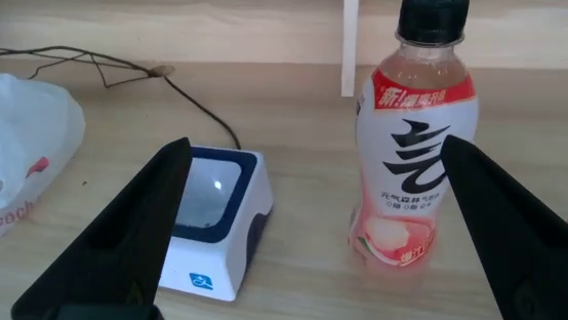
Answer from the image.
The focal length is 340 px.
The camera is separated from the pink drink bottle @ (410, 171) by 17.8 cm.
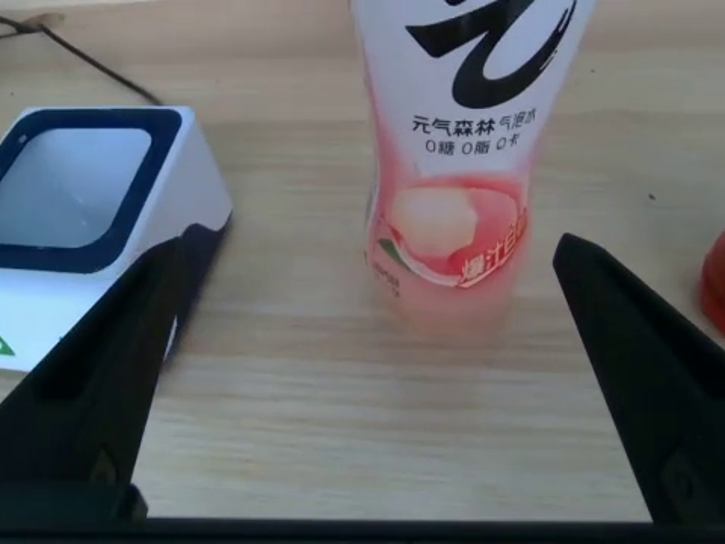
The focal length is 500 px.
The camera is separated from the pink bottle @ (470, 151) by 14.3 cm.
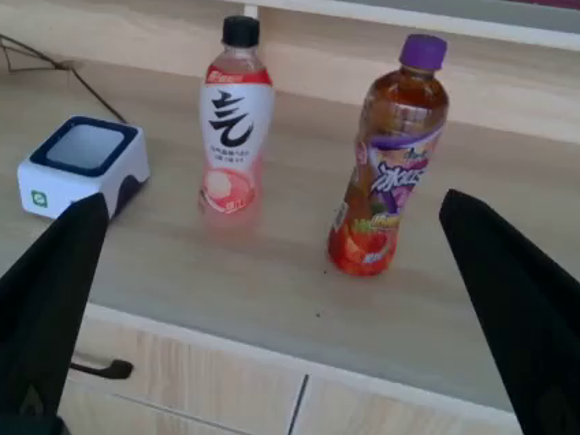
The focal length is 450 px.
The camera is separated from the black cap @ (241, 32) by 34.3 cm.
